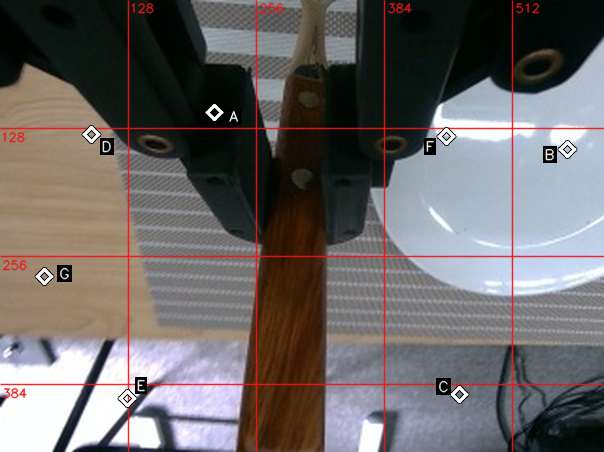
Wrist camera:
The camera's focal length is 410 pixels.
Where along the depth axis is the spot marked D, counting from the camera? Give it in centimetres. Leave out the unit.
24.1

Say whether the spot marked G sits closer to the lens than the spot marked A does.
no

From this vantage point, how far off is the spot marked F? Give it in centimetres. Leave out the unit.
22.2

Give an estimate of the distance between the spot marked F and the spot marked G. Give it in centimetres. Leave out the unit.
28.3

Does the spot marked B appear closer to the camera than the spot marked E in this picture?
yes

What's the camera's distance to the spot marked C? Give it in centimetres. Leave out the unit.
129.6

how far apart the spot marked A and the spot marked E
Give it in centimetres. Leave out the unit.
150.5

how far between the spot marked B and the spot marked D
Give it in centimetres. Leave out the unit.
26.9

